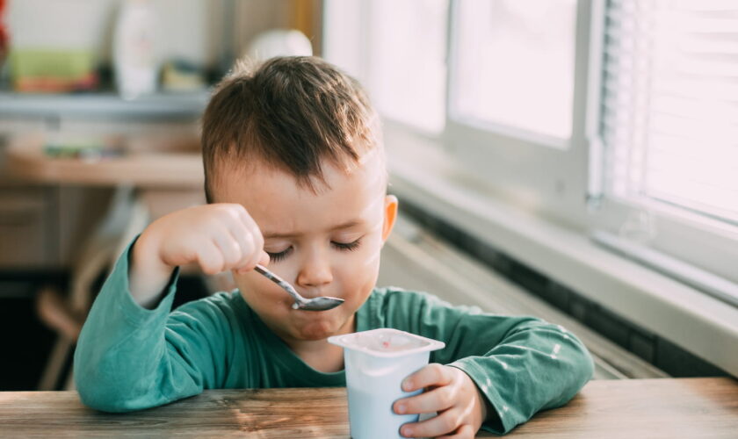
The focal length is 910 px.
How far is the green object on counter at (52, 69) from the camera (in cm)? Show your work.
Endpoints: (11, 69), (95, 69)
Actual size ≈ 36.5 cm
Apparent size = 95 - 11 = 84 px
Distance = focal length × actual size / apparent size = 910 × 36.5 / 84 = 395.4 cm
